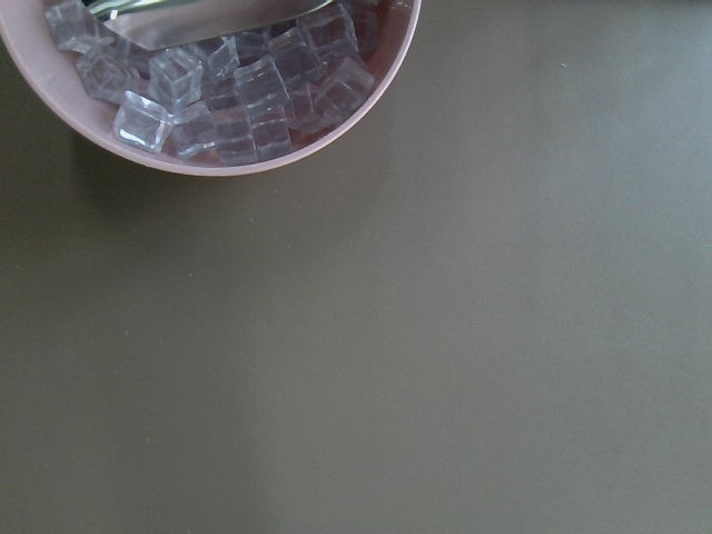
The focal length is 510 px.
The z-distance from the camera to point [461, 322] is 0.34m.
The camera sees point [344, 417] at a depth of 0.34m.
The estimated depth of point [373, 235] from the camera is 0.34m.
Point [65, 357] appears at a camera distance of 0.32m.
distance from point [65, 357] to point [373, 235] is roughly 0.21m
From where the picture was taken, point [19, 437] is about 0.32m away.
Going straight from point [344, 417] to point [611, 473] covers 0.19m.
